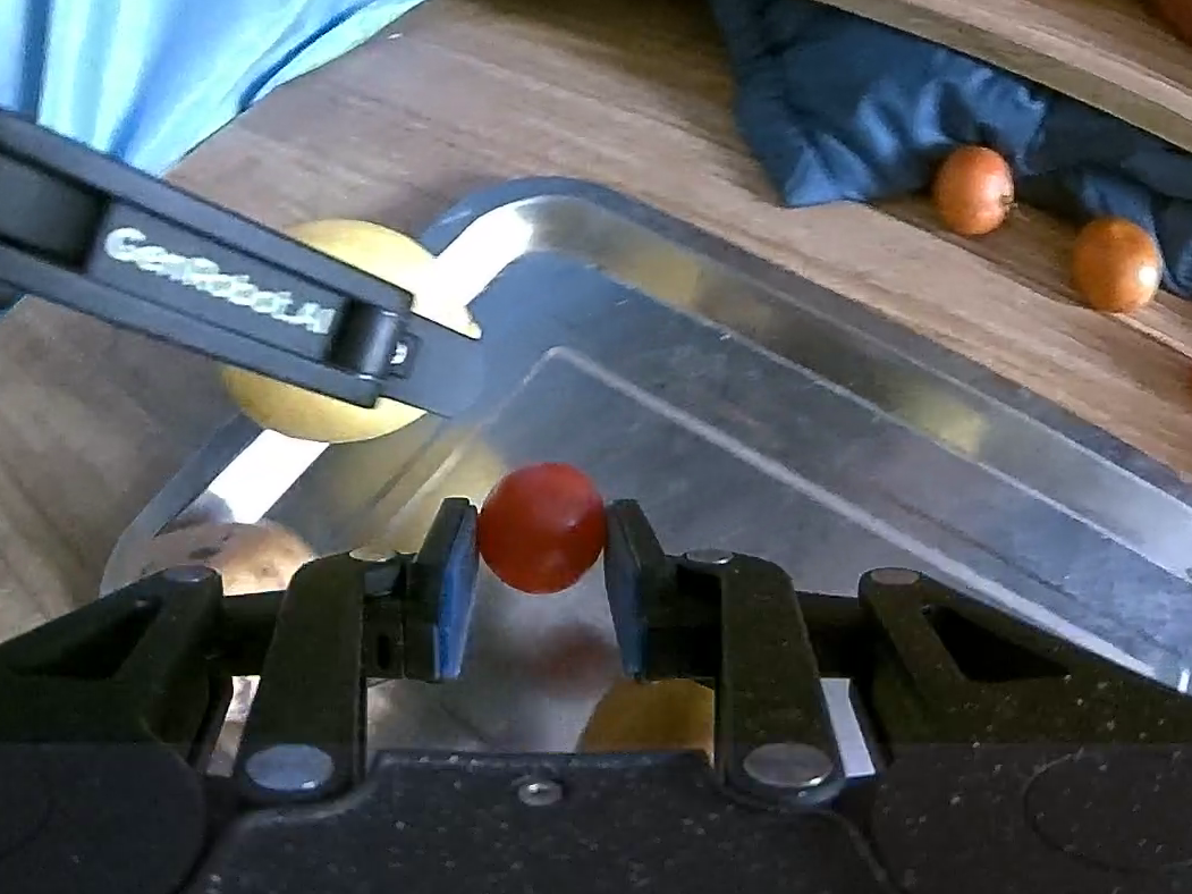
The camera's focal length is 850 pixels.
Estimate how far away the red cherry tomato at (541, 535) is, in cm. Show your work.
Actual size ~ 2.2 cm
Edge pixels: (541, 463), (541, 595)
Size in pixels = 595 - 463 = 132 px
Depth = focal length * actual size / size in pixels = 850 * 2.2 / 132 = 14.2 cm
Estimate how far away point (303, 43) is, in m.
0.33
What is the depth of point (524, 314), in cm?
25.6
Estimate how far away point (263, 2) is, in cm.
29.3
